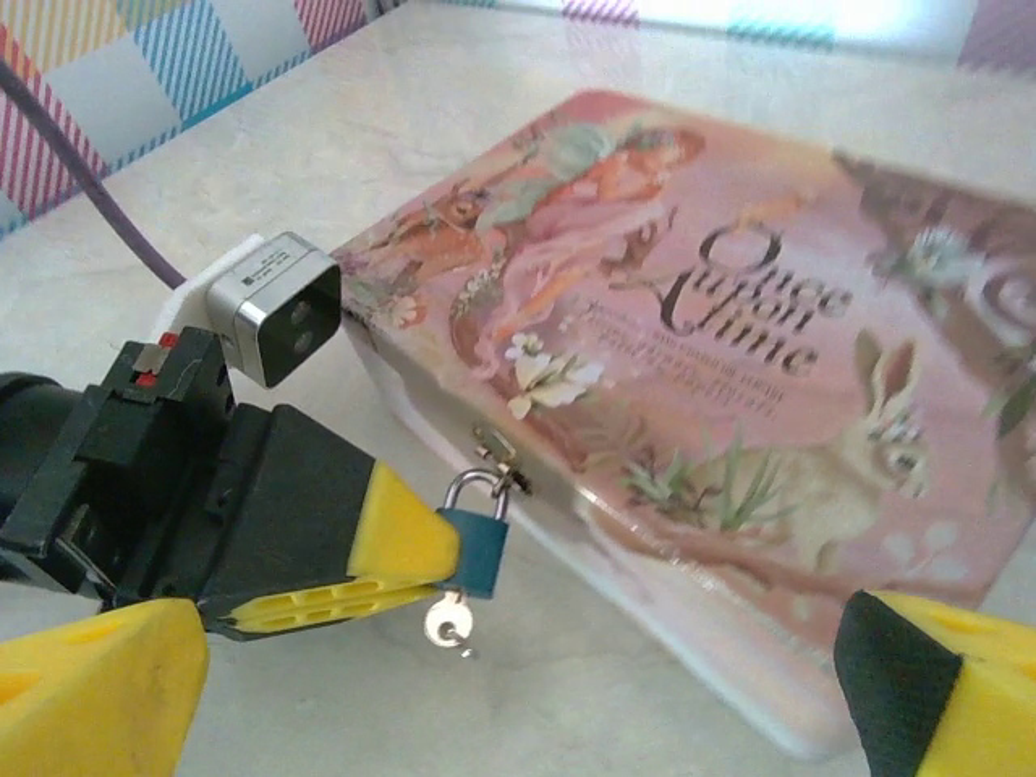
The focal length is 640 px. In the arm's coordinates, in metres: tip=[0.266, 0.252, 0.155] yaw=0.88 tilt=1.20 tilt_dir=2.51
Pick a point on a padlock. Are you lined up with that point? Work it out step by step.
Padlock: at (479, 544)
Spot straight below the gripper: (563, 738)
Error right in the picture ~ -0.025 m
Error up in the picture ~ 0.062 m
Picture right, in the arm's axes = (cos(yaw), sin(yaw)) = (cos(0.88), sin(0.88)) = (0.637, 0.771)
Picture up, in the arm's axes = (-sin(yaw), cos(yaw)) = (-0.771, 0.637)
Move = error right * picture right + error up * picture up = -0.025 * (0.637, 0.771) + 0.062 * (-0.771, 0.637) = (-0.064, 0.020) m
Goal = tip + move = (0.266, 0.252) + (-0.064, 0.020) = (0.202, 0.272) m
Distance to move = sqrt((-0.064)**2 + 0.020**2) = 0.067 m
Lined up (within 0.02 m)? 0.067 >= 0.02, so no
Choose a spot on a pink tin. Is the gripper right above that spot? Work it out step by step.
Pink tin: at (729, 356)
Spot straight below the gripper: (563, 738)
Error right in the picture ~ 0.058 m
Error up in the picture ~ 0.102 m
Picture right, in the arm's axes = (cos(yaw), sin(yaw)) = (cos(0.88), sin(0.88)) = (0.637, 0.771)
Picture up, in the arm's axes = (-sin(yaw), cos(yaw)) = (-0.771, 0.637)
Move = error right * picture right + error up * picture up = 0.058 * (0.637, 0.771) + 0.102 * (-0.771, 0.637) = (-0.042, 0.110) m
Goal = tip + move = (0.266, 0.252) + (-0.042, 0.110) = (0.224, 0.362) m
Distance to move = sqrt((-0.042)**2 + 0.110**2) = 0.118 m
Lined up (within 0.02 m)? 0.118 >= 0.02, so no
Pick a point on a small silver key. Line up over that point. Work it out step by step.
Small silver key: at (445, 622)
Spot straight below the gripper: (563, 738)
Error right in the picture ~ -0.037 m
Error up in the picture ~ 0.041 m
Picture right, in the arm's axes = (cos(yaw), sin(yaw)) = (cos(0.88), sin(0.88)) = (0.637, 0.771)
Picture up, in the arm's axes = (-sin(yaw), cos(yaw)) = (-0.771, 0.637)
Move = error right * picture right + error up * picture up = -0.037 * (0.637, 0.771) + 0.041 * (-0.771, 0.637) = (-0.055, -0.002) m
Goal = tip + move = (0.266, 0.252) + (-0.055, -0.002) = (0.211, 0.250) m
Distance to move = sqrt((-0.055)**2 + (-0.002)**2) = 0.055 m
Lined up before moving (within 0.02 m)? 0.055 >= 0.02, so no
